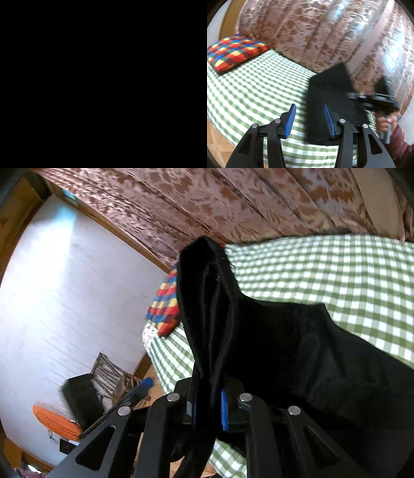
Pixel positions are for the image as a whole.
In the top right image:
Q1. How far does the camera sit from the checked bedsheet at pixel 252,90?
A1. Approx. 21.6 centimetres

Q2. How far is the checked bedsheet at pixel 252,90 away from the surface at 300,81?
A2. Approx. 23.6 centimetres

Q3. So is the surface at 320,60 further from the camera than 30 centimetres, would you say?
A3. Yes

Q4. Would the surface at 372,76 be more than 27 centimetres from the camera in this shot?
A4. Yes

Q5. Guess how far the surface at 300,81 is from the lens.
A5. Approx. 39.9 centimetres

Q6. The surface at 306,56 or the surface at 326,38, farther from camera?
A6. The surface at 306,56

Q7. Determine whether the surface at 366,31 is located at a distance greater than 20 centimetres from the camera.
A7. Yes

